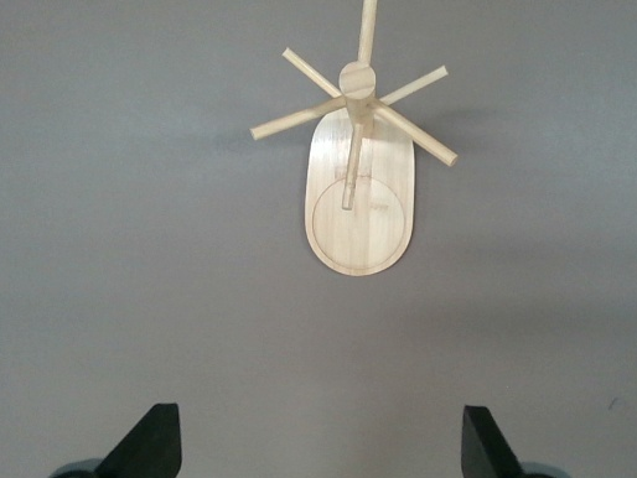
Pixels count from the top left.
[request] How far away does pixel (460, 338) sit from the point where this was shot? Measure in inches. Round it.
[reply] 25 in.
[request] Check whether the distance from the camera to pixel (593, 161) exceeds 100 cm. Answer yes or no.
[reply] no
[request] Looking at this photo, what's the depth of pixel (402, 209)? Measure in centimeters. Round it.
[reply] 61 cm, roughly.
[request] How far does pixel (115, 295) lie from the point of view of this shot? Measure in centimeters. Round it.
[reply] Depth: 67 cm.
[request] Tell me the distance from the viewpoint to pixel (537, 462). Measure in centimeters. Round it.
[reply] Somewhere near 64 cm.
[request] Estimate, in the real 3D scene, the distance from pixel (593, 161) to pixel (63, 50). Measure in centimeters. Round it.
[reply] Approximately 69 cm.
